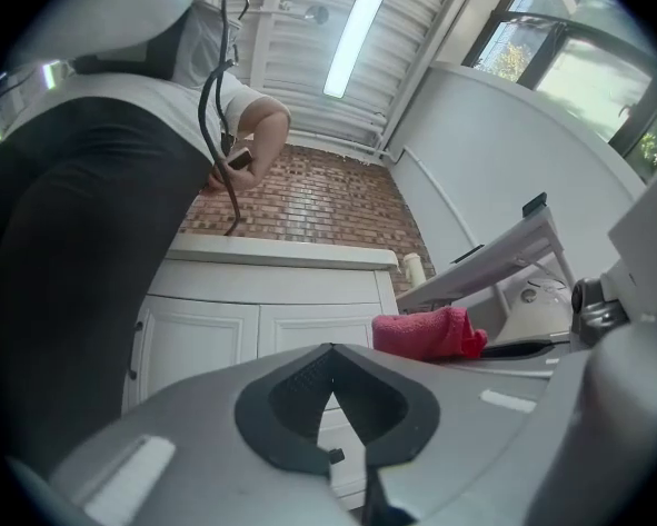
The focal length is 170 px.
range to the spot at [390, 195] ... 1646 millimeters
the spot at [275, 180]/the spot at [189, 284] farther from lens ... The spot at [275, 180]
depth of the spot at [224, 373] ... 62 millimeters
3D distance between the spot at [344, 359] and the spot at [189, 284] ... 395 millimeters
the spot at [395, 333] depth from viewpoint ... 108 millimeters
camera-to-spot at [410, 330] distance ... 102 millimeters
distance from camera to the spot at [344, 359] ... 88 millimeters
